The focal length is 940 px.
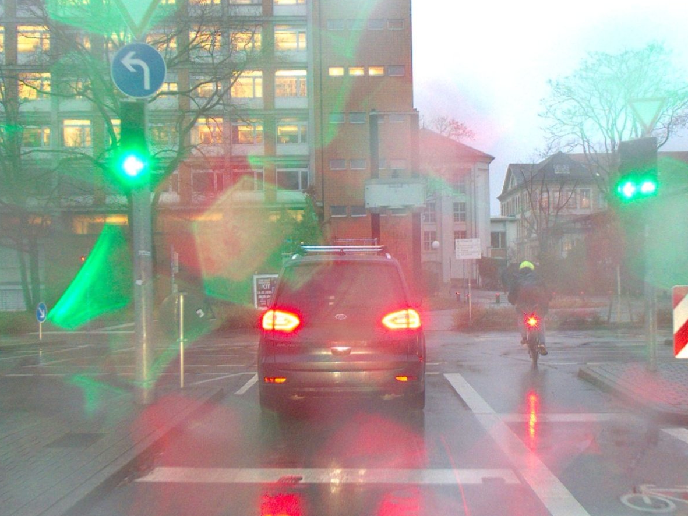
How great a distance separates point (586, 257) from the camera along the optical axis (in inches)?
406

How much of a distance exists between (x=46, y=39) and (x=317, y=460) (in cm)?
513

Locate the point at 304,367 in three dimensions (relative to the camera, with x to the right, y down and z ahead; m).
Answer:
(-0.40, 1.06, 9.59)

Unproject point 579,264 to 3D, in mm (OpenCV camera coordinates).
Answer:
(2614, 66, 10330)

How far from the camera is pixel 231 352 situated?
950 centimetres

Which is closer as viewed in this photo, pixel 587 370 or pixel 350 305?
pixel 350 305

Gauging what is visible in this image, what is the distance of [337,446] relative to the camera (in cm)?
940

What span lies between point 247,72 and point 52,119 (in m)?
2.15

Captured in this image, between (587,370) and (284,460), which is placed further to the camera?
(587,370)

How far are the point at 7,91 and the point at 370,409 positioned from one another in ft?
16.4

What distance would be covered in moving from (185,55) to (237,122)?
2.92ft

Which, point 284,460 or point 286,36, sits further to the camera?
point 286,36

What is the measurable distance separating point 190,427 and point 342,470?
1.60 m

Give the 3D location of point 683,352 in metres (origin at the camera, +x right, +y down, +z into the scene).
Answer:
(3.69, 0.98, 10.06)

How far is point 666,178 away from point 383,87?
2649 inches

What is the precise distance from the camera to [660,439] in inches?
394

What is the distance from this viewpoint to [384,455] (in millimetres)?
9388

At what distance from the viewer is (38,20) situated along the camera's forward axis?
10.1m

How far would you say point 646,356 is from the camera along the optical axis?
33.3 ft

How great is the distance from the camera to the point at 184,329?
11.4 m

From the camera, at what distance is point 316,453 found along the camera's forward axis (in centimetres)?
945
